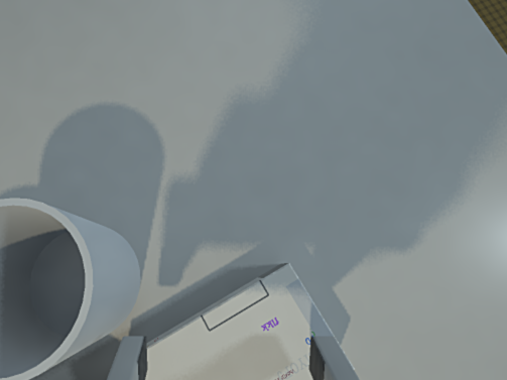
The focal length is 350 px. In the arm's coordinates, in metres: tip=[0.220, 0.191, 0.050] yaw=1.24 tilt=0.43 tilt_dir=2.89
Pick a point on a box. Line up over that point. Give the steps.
Box: pixel (235, 358)
Going straight down, the gripper lands at: (227, 344)
Gap right in the picture ~ 0.004 m
Gap up in the picture ~ -0.006 m
Picture right, in the arm's axes = (cos(yaw), sin(yaw)) = (cos(1.24), sin(1.24)) = (0.325, 0.946)
Picture up, in the arm's axes = (-sin(yaw), cos(yaw)) = (-0.946, 0.325)
Move = gap right * picture right + gap up * picture up = 0.004 * (0.325, 0.946) + (-0.006) * (-0.946, 0.325) = (0.007, 0.002) m
Goal = tip + move = (0.220, 0.191) + (0.007, 0.002) = (0.227, 0.193) m
Length of the move = sqrt(0.007**2 + 0.002**2) = 0.007 m
Lined up already (within 0.02 m)? 0.007 < 0.02, so yes
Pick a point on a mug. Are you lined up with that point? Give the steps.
Mug: pixel (17, 291)
Going straight down, the gripper lands at: (227, 344)
Gap right in the picture ~ -0.116 m
Gap up in the picture ~ 0.025 m
Picture right, in the arm's axes = (cos(yaw), sin(yaw)) = (cos(1.24), sin(1.24)) = (0.325, 0.946)
Picture up, in the arm's axes = (-sin(yaw), cos(yaw)) = (-0.946, 0.325)
Move = gap right * picture right + gap up * picture up = -0.116 * (0.325, 0.946) + 0.025 * (-0.946, 0.325) = (-0.061, -0.102) m
Goal = tip + move = (0.220, 0.191) + (-0.061, -0.102) = (0.159, 0.089) m
Length of the move = sqrt((-0.061)**2 + (-0.102)**2) = 0.119 m
Lined up (within 0.02 m)? 0.119 >= 0.02, so no
